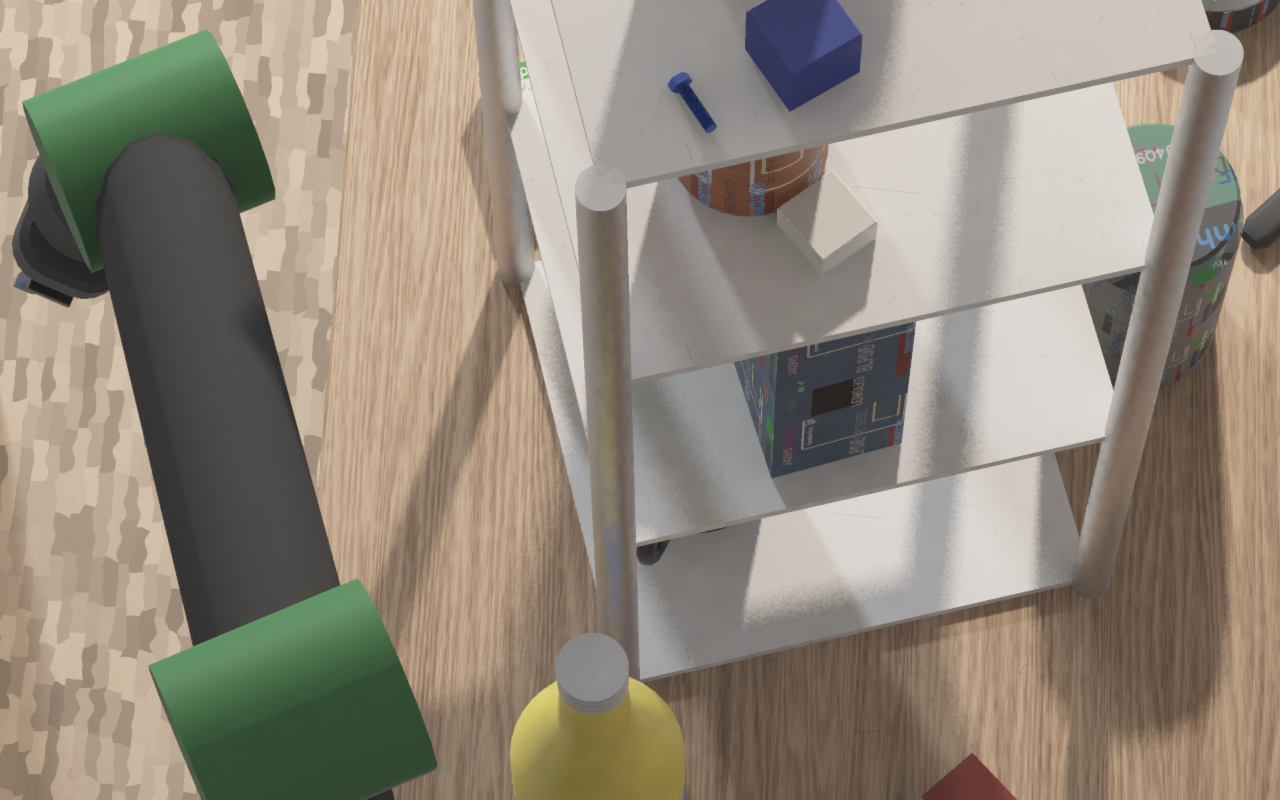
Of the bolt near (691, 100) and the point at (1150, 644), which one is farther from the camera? The point at (1150, 644)
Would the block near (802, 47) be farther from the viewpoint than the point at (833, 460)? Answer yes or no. No
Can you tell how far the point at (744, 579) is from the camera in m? 2.16m
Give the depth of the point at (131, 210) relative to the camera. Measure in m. 1.76m
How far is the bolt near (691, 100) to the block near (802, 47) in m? 0.05m
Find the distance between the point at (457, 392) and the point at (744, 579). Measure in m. 0.17m
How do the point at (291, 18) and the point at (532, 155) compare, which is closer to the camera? The point at (532, 155)
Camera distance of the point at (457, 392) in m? 2.20m
